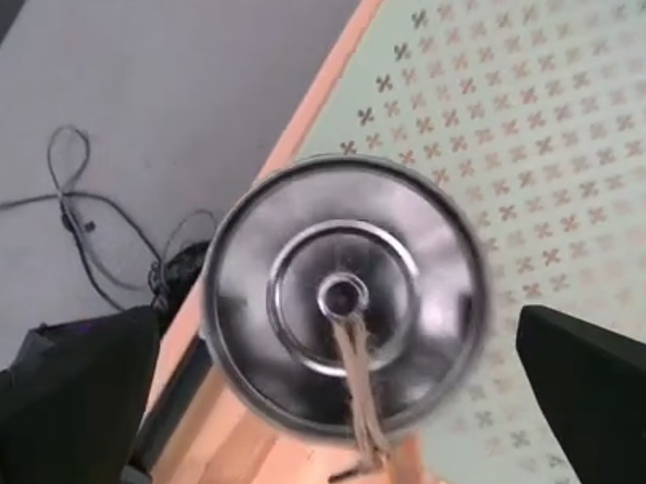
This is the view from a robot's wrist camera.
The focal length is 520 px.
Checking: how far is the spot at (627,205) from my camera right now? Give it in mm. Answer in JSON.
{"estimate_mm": 215}

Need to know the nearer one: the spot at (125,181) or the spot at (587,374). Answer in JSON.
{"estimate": "spot at (587,374)"}

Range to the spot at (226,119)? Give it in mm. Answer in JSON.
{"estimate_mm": 1169}

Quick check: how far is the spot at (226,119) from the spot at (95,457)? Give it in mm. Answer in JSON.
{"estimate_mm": 1150}

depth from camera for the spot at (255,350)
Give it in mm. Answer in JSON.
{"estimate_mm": 128}

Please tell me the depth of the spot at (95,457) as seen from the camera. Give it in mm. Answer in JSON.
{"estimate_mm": 78}

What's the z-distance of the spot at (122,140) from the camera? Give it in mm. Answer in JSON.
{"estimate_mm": 1177}

